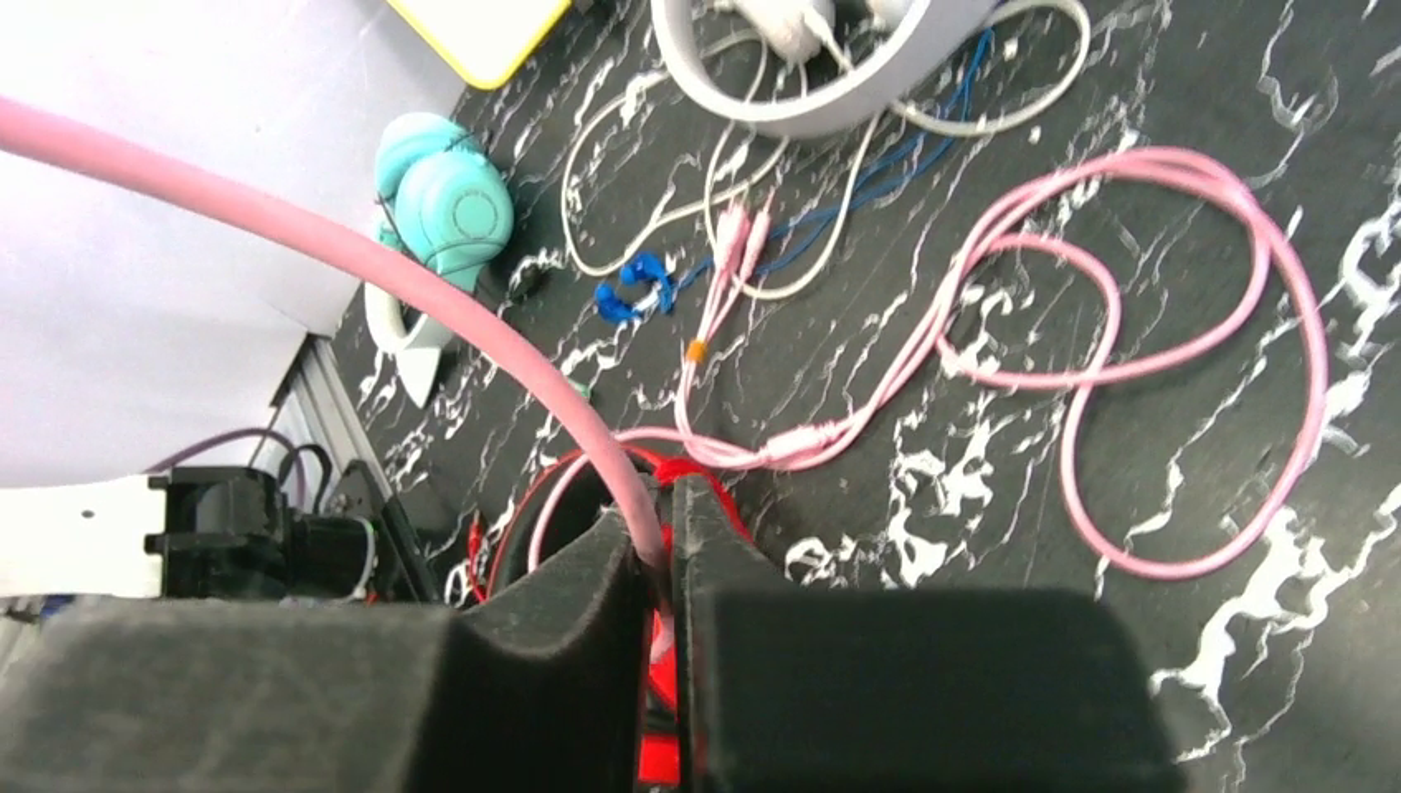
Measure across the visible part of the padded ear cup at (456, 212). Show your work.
Physical size ≈ 8.2 cm
Opposite edges: (405, 175), (503, 246)
Size in the image = sqrt((503 - 405)^2 + (246 - 175)^2) = 121 px
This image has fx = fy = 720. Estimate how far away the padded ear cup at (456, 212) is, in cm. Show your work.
Distance = focal length * physical size / size in the image = 720 * 8.2 / 121 = 48.8 cm
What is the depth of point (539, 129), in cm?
56.8
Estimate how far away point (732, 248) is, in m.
0.382
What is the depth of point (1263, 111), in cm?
25.3
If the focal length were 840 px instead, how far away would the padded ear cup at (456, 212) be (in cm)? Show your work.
Distance = focal length * physical size / size in the image = 840 * 8.2 / 121 = 56.9 cm
